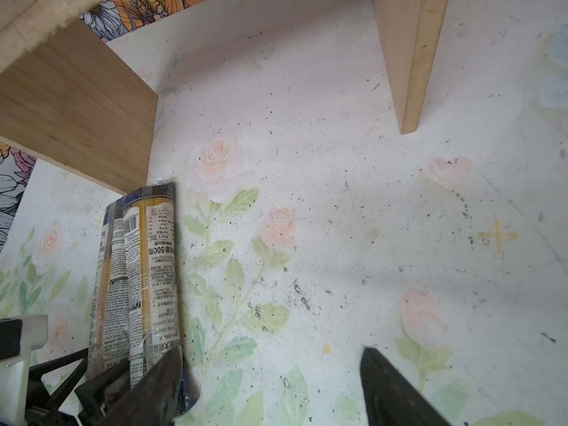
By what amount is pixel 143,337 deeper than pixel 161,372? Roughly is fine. The front-to-back separation from pixel 161,372 back to pixel 143,337 is 18 centimetres.
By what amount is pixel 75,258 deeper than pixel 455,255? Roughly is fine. The front-to-back separation from pixel 455,255 back to pixel 75,258 is 18 centimetres.
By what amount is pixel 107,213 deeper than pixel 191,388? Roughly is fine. The front-to-back separation from pixel 191,388 back to pixel 107,213 is 9 centimetres.
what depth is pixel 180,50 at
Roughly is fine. From the lens, pixel 180,50 is about 46 centimetres away.
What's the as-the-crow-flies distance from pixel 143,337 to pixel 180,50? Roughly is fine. The distance of pixel 143,337 from pixel 180,50 is about 47 centimetres.
